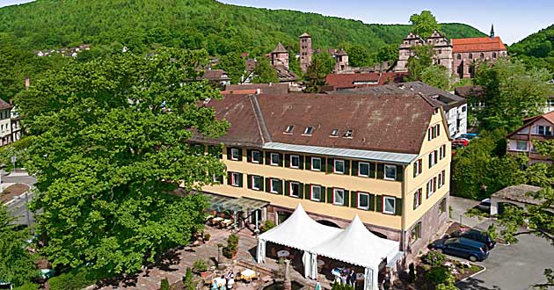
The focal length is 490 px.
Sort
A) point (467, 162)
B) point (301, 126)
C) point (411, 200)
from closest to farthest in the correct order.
point (411, 200) → point (301, 126) → point (467, 162)

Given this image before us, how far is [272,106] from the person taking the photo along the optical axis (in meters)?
37.2

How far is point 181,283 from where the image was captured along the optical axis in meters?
26.4

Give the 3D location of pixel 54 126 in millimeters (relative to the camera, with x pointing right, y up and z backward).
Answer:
(-10880, 883, -24078)

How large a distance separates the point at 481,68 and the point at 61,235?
68989mm

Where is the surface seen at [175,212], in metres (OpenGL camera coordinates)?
(-5.37, -3.56, -26.00)

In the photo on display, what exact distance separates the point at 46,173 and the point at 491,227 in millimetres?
20566

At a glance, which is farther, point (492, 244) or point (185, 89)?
point (492, 244)

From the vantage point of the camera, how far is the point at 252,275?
27.0 meters

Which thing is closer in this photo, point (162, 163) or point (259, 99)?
point (162, 163)

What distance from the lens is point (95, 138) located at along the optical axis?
22.5 m

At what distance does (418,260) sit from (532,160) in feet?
65.8

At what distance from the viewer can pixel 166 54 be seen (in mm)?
25078

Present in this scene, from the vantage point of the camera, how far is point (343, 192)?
30281mm

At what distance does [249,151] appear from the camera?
34.8 metres

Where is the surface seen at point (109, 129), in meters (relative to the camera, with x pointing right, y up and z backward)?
(-7.75, 0.71, -22.73)

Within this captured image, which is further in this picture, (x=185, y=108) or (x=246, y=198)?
(x=246, y=198)

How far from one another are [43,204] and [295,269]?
13912 millimetres

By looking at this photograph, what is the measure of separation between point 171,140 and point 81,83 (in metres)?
4.98

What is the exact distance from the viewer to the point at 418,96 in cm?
3141

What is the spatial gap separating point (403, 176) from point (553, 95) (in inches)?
1677

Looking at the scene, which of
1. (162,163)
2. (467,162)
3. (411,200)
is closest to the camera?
(162,163)

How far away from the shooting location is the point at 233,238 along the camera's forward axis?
3006 centimetres
